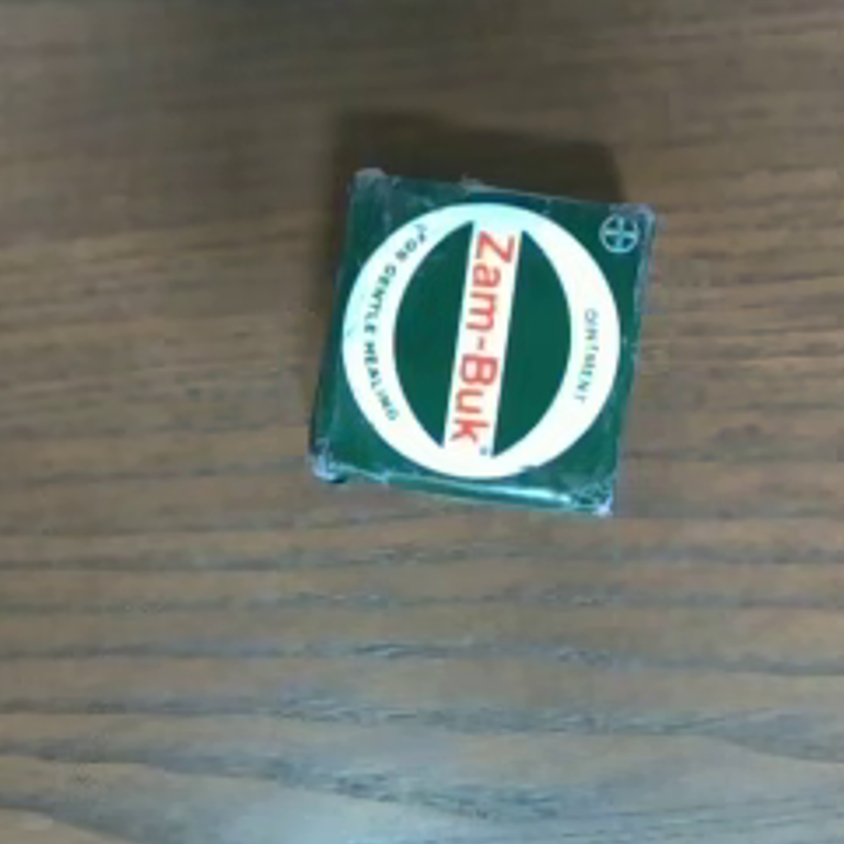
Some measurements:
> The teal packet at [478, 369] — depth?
230mm
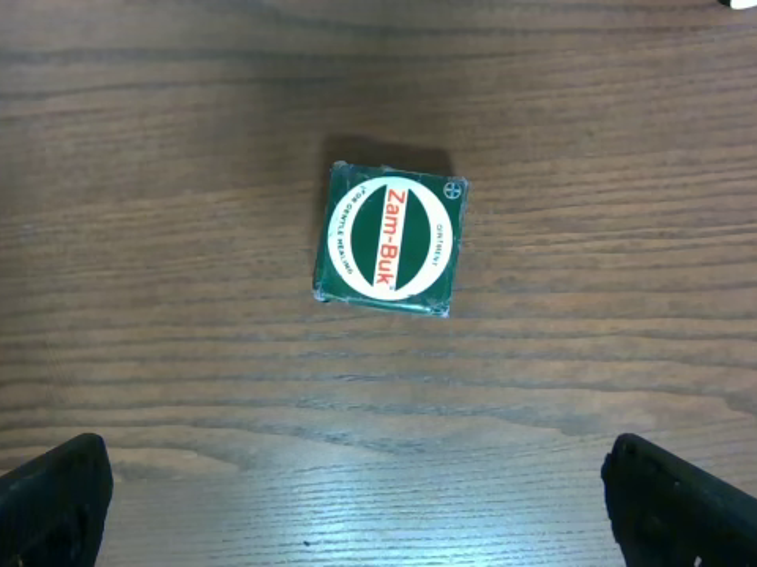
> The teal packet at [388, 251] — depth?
230mm
